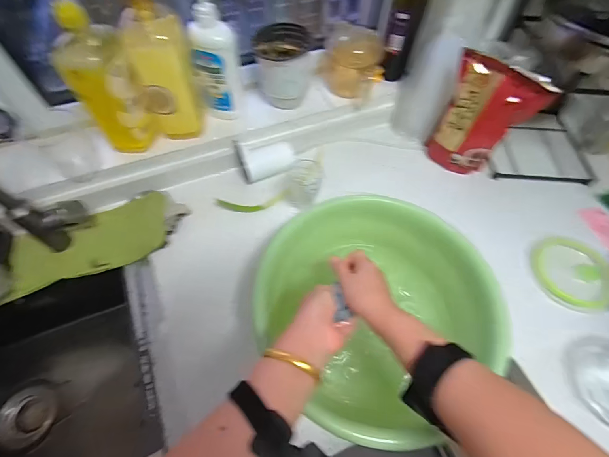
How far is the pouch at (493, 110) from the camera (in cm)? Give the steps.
Opposite edges: (503, 61), (458, 173)
True span ≈ 25.0 cm
Span in pixels = sqrt((503 - 458)^2 + (173 - 61)^2) = 121 px
Focal length ≈ 310 px
Distance from the camera = focal length * true span / span in pixels = 310 * 25.0 / 121 = 64.0 cm
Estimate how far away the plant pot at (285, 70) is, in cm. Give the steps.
Opposite edges: (282, 22), (282, 109)
True span ≈ 18.8 cm
Span in pixels = 109 - 22 = 87 px
Distance from the camera = focal length * true span / span in pixels = 310 * 18.8 / 87 = 67.0 cm
